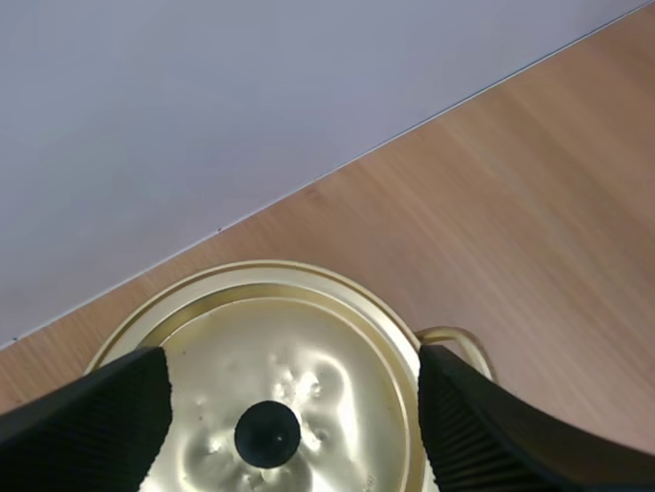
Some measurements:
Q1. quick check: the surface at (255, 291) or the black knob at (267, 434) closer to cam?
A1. The black knob at (267, 434).

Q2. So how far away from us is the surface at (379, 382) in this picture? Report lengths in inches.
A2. 8.4 inches.

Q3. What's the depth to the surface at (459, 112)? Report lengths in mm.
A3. 385 millimeters.

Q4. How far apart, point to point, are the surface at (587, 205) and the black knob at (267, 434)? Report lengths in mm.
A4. 312 millimeters.

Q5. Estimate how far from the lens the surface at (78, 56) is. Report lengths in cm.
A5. 15.0 centimeters.

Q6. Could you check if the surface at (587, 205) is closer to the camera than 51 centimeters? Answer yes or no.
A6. Yes.

